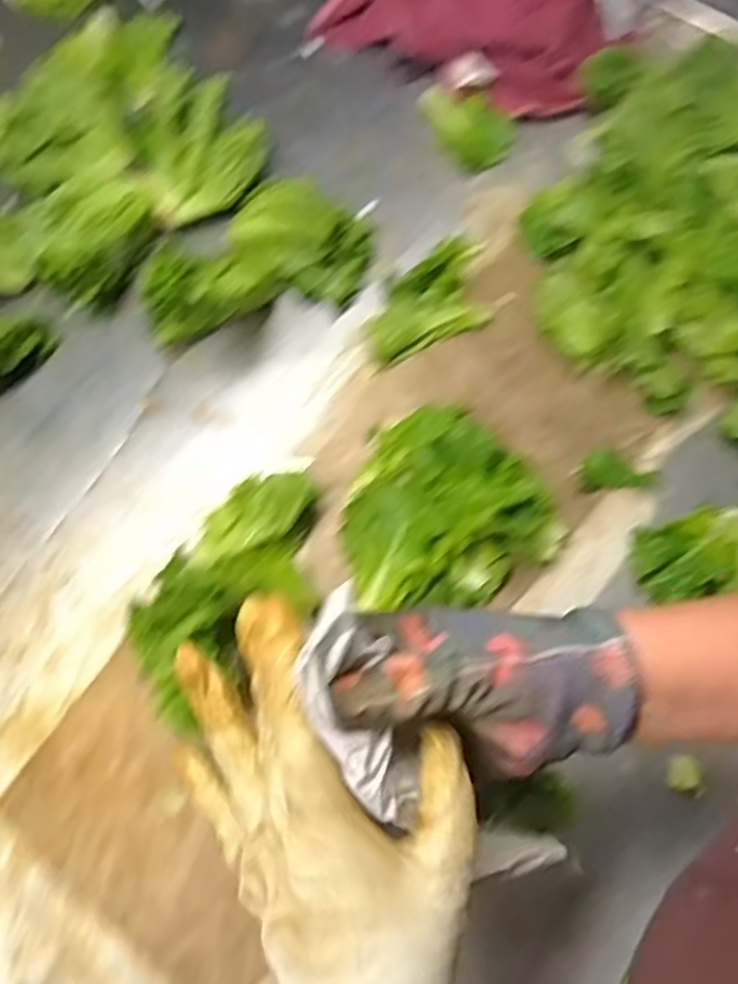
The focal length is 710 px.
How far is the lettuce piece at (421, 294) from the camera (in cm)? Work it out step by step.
Opposite edges: (374, 359), (488, 309)
True size: about 9.5 cm
Size in pixels = sqrt((488 - 374)^2 + (359 - 309)^2) = 124 px
Distance = focal length * true size / size in pixels = 710 * 9.5 / 124 = 54.4 cm
